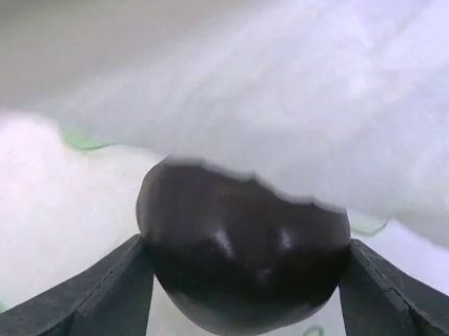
How wide must the gripper open to fit around the dark round fruit at (x=247, y=250)?
Answer: 6.1 cm
Depth to the dark round fruit at (x=247, y=250), please.
Answer: 11.9 cm
